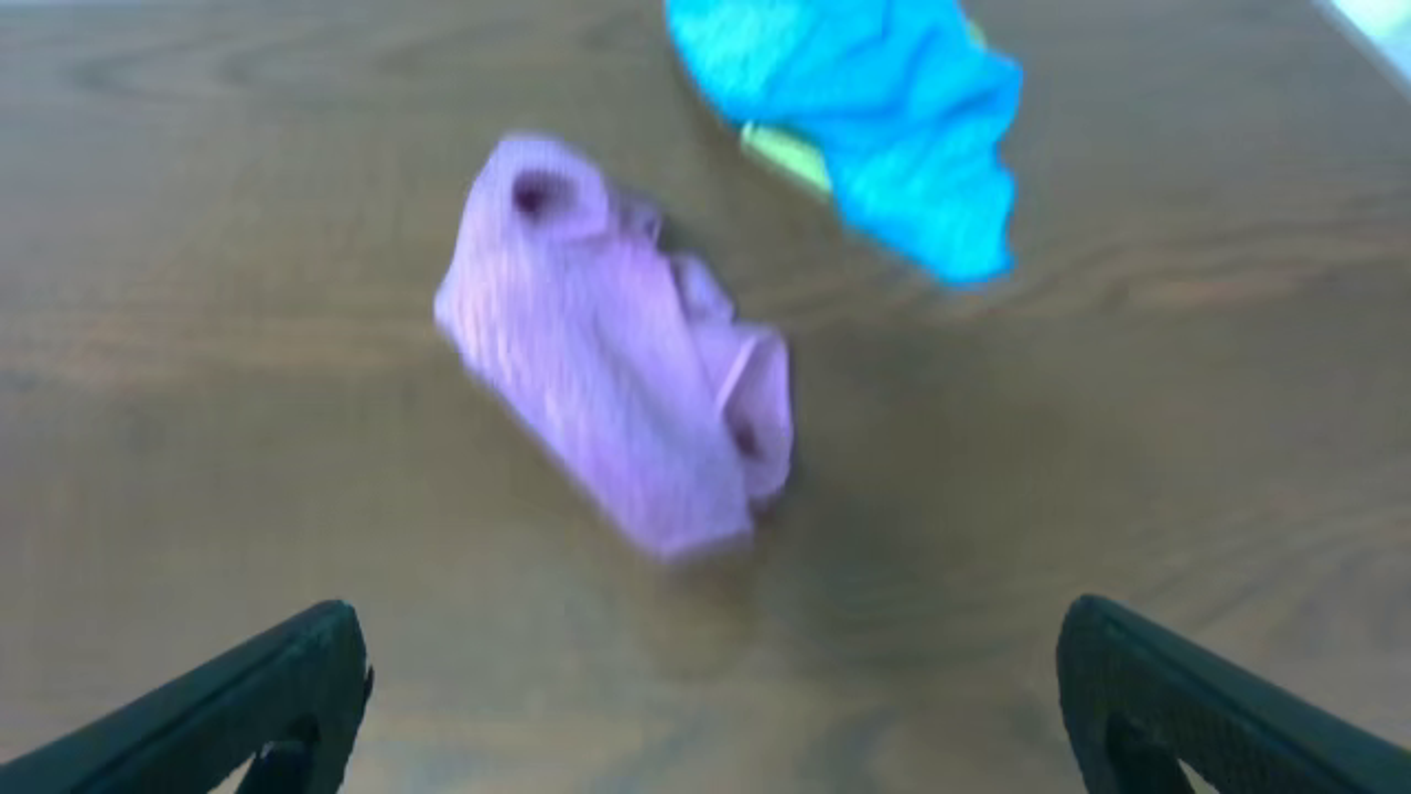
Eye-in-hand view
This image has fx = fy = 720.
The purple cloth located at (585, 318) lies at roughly 29.9 cm from the camera.
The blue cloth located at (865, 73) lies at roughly 37.5 cm from the camera.
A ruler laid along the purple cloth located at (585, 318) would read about 18.8 cm.
